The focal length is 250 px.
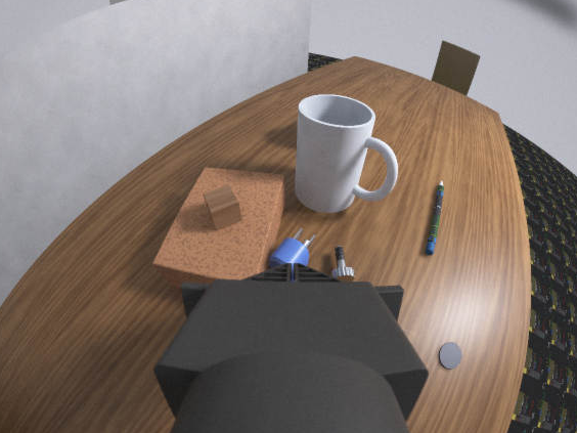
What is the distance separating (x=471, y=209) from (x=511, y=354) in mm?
192

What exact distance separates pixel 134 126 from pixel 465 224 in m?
0.628

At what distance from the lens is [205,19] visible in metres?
0.439

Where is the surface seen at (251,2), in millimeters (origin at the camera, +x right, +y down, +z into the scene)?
(-109, -593, 503)

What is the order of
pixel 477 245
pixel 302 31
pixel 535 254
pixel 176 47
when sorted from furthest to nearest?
pixel 535 254 > pixel 302 31 > pixel 176 47 > pixel 477 245

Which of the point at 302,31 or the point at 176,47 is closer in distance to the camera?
the point at 176,47

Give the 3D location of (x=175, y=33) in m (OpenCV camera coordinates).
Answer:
(-0.252, -0.404, 0.404)

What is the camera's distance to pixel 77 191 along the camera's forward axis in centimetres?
38.8

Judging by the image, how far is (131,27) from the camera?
315mm

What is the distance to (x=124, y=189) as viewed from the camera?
28.3 centimetres

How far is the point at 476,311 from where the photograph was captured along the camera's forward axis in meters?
0.180

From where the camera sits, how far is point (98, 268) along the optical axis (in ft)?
0.678

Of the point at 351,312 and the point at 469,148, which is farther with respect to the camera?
the point at 469,148

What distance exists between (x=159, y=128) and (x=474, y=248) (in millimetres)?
642

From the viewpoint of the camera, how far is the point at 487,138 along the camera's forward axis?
16.12 inches

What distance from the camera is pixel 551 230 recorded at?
141.5cm

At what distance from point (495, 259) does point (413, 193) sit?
133 millimetres
